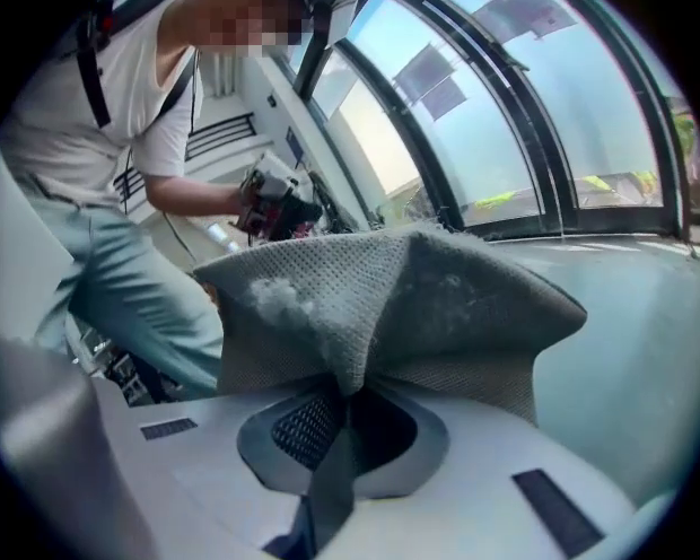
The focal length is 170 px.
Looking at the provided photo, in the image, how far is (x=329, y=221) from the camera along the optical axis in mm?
1801

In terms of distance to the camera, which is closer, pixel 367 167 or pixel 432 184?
pixel 432 184

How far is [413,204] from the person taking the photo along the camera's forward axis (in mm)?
1686

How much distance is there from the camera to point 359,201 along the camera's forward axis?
6.944 ft

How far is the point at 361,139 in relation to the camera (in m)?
1.616

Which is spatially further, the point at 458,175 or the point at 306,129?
the point at 306,129

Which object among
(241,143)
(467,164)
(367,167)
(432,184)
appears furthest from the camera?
(241,143)

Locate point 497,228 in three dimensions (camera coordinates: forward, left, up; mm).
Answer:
(1013, -1100, 388)

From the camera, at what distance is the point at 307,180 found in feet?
6.129

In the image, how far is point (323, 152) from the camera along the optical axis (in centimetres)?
189.6

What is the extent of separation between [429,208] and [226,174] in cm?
337.3

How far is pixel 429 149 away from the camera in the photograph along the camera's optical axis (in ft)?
3.558

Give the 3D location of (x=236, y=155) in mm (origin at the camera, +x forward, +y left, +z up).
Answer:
(2389, 2100, 2339)

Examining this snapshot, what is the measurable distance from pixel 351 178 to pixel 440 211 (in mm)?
1326

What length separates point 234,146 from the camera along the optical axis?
2330 mm

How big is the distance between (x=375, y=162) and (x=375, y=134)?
0.294 metres

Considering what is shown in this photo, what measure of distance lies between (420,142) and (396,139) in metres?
0.340
